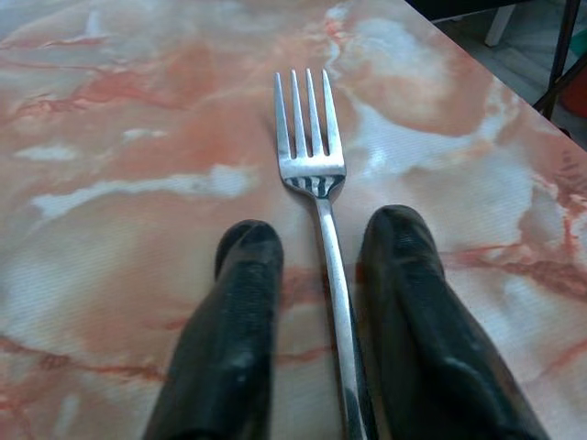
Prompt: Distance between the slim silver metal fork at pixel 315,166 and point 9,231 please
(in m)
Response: Somewhere around 0.10 meters.

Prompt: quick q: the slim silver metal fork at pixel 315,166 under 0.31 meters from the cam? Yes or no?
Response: yes

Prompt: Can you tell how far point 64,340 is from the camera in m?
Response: Its depth is about 0.10 meters.

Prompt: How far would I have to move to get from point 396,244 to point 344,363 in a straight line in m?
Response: Roughly 0.03 meters.

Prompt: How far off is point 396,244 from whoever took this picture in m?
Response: 0.09 meters, roughly.

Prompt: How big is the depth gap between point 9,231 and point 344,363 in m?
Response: I'd say 0.03 meters.

